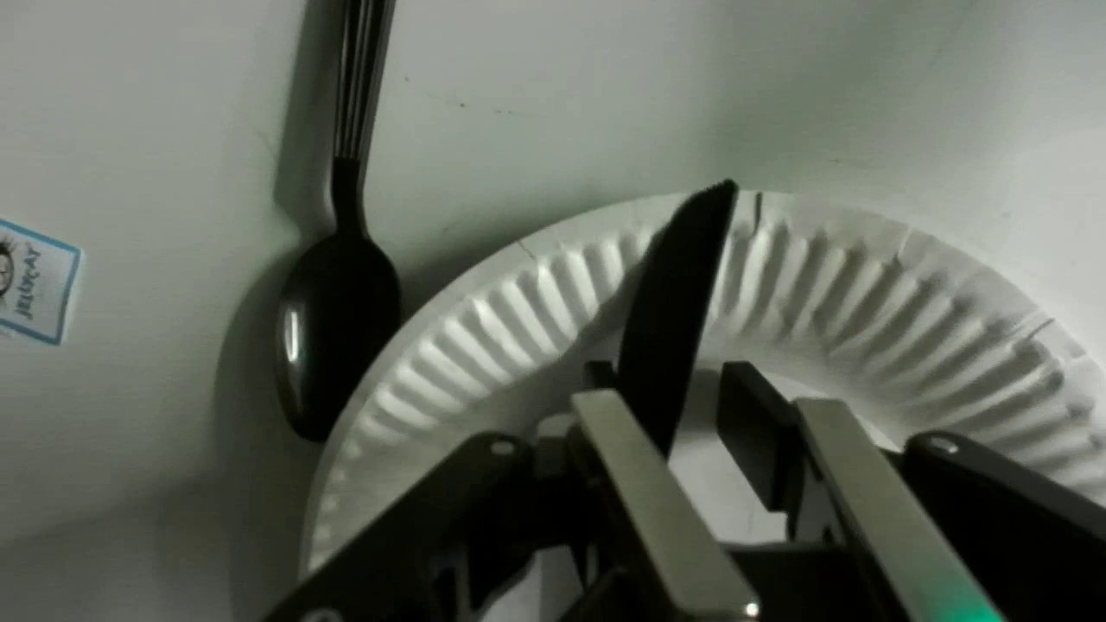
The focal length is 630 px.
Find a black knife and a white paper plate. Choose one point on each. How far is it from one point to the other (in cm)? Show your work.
Black knife: pixel (669, 320), depth ≈ 15.5 cm
White paper plate: pixel (933, 320), depth ≈ 14.6 cm
Difference in the image plane ≈ 5.9 cm
Depth difference = 15.5 − 14.6 = 0.9 cm
Straight-line distance = √(difference in the image plane² + depth difference²) = √(5.9² + 0.9²) = 6.0 cm
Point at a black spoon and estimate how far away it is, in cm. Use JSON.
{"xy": [340, 328], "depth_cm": 17.8}
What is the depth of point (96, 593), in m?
0.211
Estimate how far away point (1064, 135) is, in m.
0.158
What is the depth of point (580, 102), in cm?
17.3
